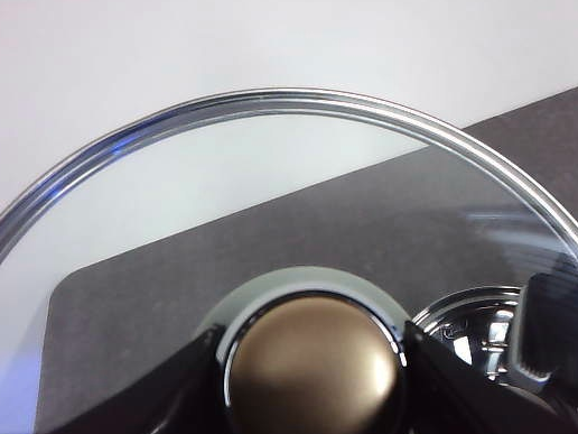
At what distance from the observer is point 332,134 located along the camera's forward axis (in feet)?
2.876

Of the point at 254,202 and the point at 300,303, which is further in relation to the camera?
the point at 254,202

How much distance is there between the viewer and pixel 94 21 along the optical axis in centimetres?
68.9

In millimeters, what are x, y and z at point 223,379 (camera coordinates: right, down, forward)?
(-13, 33, 103)

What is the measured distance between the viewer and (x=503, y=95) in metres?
0.890

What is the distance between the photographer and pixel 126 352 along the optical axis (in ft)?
2.496

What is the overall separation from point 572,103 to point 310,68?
1.577ft

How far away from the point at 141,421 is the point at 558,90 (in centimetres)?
100.8

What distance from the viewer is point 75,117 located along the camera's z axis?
2.474 ft

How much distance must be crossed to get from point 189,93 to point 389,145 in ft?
1.191

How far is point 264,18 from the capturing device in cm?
72.3

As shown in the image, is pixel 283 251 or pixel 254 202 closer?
pixel 283 251

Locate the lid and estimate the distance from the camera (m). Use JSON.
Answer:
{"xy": [281, 190], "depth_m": 0.924}

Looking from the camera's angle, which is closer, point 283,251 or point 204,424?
point 204,424

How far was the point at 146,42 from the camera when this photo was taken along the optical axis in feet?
2.341

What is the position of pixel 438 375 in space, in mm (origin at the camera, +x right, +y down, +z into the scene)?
(30, 31, 98)

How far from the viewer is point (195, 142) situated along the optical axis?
0.832 meters

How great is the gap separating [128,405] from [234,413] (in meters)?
0.022
